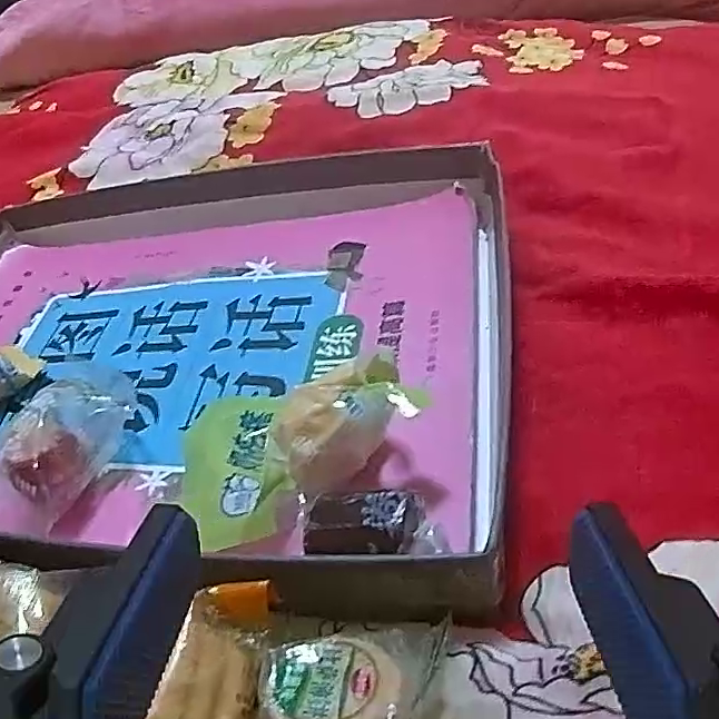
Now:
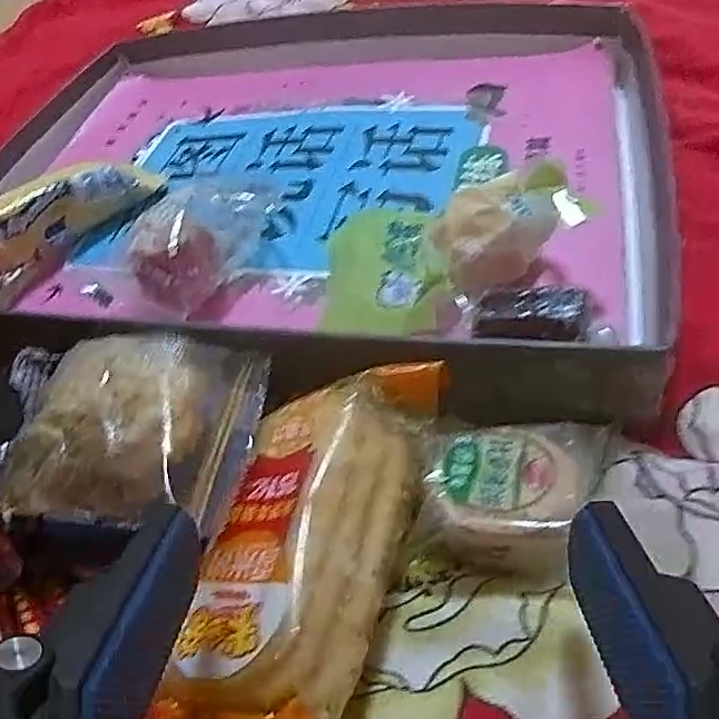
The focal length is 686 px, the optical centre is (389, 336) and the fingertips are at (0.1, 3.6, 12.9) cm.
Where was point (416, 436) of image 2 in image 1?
[252, 649]
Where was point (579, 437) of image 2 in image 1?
[407, 641]
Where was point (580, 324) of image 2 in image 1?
[405, 530]
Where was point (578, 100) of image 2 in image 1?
[436, 255]
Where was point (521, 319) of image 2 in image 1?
[347, 530]
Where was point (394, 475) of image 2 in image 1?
[231, 689]
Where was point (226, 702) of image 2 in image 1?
out of view
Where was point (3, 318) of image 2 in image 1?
out of view
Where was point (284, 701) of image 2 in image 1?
out of view
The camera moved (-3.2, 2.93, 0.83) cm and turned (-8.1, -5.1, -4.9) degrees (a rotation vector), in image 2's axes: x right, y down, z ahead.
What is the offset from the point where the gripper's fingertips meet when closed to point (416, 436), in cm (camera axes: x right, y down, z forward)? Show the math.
In image 1: (252, 649)
Lens distortion: too large to triangulate
Estimated depth ≈ 16.0 cm
Right of the camera = (x - centre x) · depth / focal length = (416 - 389) · 16.0 / 686 = 0.6 cm
Down from the camera = (y - centre y) · depth / focal length = (436 - 336) · 16.0 / 686 = 2.3 cm
Offset = (right, down, depth) - fingertips = (0.6, 2.3, 16.0) - (0.1, 3.6, 12.9) = (0.5, -1.3, 3.1) cm
If I closed now, would that point be between the fingertips? no
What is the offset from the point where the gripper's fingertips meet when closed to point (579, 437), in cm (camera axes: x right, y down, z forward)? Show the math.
In image 1: (407, 641)
Lens distortion: large, but it has little effect on this depth
Without the rotation = (407, 641) rotated by (8.1, 5.1, 4.9) degrees = (445, 535)
Shift in x = 445 - 579 = -134 px
Pixels from centre = 445 - 389 = 56 px
Depth = (focal length · move right - pixels from centre · move ahead) / shift = (686 · (-3.2) - 56 · 0.83) / (-134) = (-2195.2 - 46.48) / (-134) = -2241.68 / (-134) = 16.7 cm
Right of the camera ≈ 4.8 cm
Down from the camera ≈ 2.6 cm
Offset = (right, down, depth) - fingertips = (4.8, 2.6, 16.7) - (0.1, 3.6, 12.9) = (4.7, -1.0, 3.8) cm
If I closed now, would that point be between the fingertips? no
